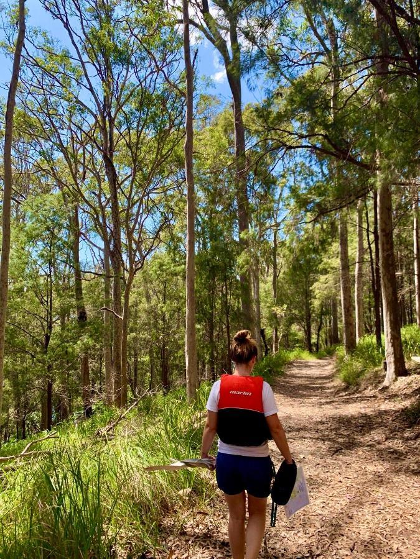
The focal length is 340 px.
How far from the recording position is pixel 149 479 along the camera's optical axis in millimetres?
3064

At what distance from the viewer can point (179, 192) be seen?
1326 cm

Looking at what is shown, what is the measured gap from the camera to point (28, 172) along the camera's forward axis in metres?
13.2

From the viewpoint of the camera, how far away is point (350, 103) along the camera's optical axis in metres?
5.86

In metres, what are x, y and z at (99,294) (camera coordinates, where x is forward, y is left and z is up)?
(15.86, 5.07, -0.70)

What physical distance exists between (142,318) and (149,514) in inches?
690

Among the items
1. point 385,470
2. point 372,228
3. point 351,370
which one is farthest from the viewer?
point 372,228

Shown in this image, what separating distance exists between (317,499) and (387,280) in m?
4.72

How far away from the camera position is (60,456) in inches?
112

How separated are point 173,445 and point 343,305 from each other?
9.52m

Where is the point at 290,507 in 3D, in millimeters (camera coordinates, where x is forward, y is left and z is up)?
(2096, -488, -1391)

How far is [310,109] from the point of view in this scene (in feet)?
17.8

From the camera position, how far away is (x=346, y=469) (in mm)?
3939

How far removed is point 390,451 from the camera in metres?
4.29

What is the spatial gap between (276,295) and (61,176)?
44.8 feet

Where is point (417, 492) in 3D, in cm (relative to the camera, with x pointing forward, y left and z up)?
(327, -197, -203)

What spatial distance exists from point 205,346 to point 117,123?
25.3 feet

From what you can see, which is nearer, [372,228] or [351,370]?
[351,370]

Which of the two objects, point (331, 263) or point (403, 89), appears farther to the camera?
point (331, 263)

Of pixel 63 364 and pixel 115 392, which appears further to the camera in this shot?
pixel 63 364

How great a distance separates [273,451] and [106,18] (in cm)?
1052

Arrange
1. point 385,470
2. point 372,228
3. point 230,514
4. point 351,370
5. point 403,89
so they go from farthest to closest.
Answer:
point 372,228
point 351,370
point 403,89
point 385,470
point 230,514

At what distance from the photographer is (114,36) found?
29.2ft
